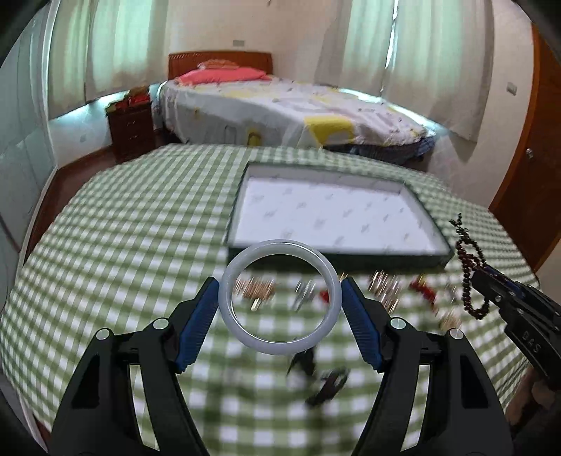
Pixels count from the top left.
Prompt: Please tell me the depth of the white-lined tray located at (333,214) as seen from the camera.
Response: 345 mm

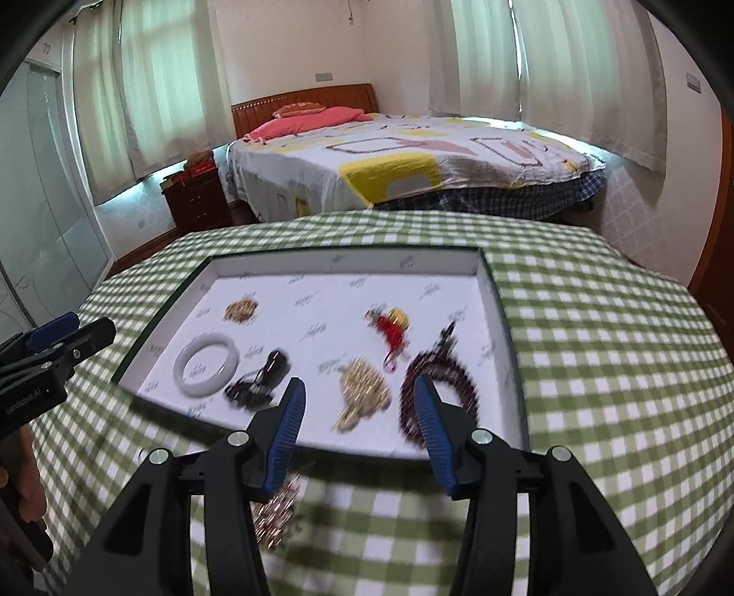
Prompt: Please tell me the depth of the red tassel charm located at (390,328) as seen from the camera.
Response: 226 mm

